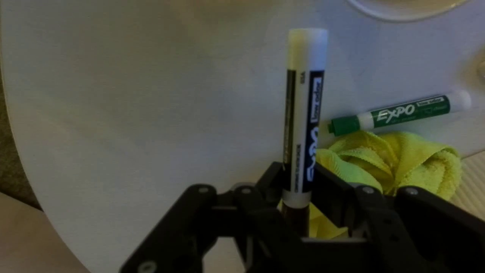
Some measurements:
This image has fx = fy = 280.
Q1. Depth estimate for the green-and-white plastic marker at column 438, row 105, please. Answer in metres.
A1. Estimated at 0.249 metres.

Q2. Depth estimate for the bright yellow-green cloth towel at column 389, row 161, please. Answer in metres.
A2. Estimated at 0.265 metres.

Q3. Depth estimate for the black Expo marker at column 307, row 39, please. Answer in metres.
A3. Estimated at 0.116 metres.

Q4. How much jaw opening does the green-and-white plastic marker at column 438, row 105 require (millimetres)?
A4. It measures about 17 millimetres.

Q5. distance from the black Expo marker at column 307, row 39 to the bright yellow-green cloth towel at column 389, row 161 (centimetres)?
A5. 19.7 centimetres

